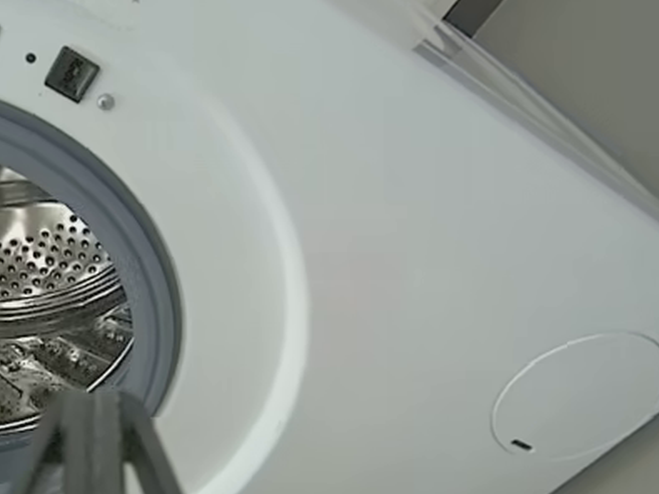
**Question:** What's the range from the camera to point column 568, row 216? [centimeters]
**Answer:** 51.6 cm

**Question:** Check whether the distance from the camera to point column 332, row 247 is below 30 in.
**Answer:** yes

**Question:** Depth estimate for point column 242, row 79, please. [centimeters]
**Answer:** 42.3 cm

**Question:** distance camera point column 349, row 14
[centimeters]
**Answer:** 42.2 cm

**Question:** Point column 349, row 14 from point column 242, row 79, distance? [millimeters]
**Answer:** 56 mm

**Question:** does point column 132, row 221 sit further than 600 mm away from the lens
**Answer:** no

